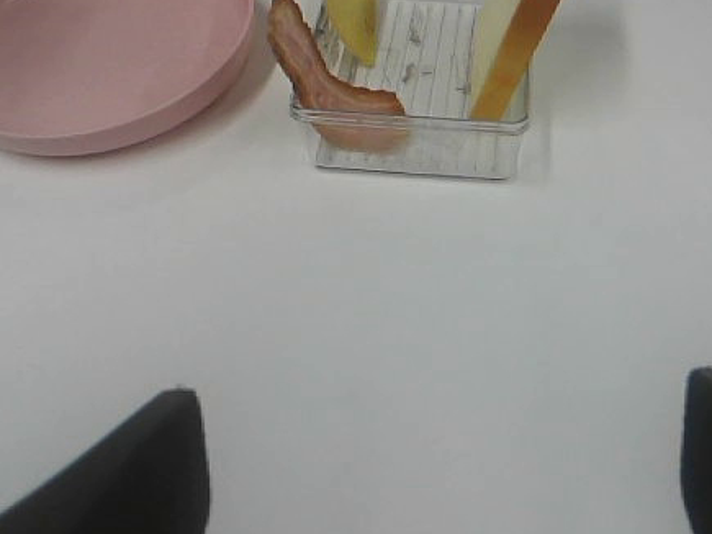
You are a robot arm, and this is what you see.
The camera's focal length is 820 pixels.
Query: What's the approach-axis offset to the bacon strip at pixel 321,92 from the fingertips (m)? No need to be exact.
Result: 0.35
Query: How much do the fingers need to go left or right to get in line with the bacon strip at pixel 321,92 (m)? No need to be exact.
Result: left 0.05
